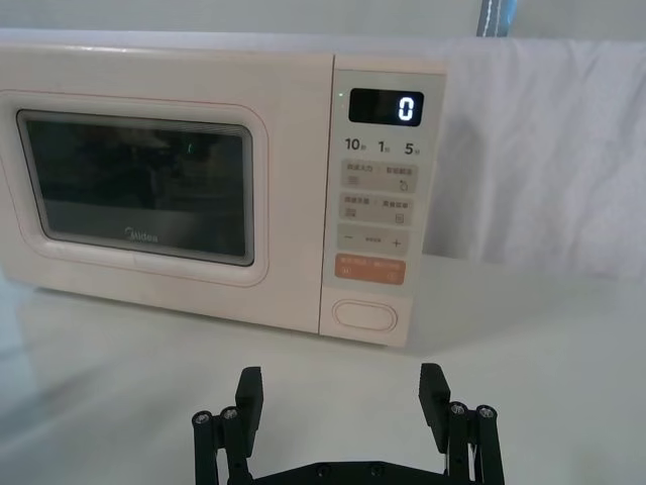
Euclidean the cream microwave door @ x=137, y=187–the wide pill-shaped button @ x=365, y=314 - 23.5 cm
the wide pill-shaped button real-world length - 5.8 cm
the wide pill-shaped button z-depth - 35.4 cm
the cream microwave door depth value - 35.8 cm
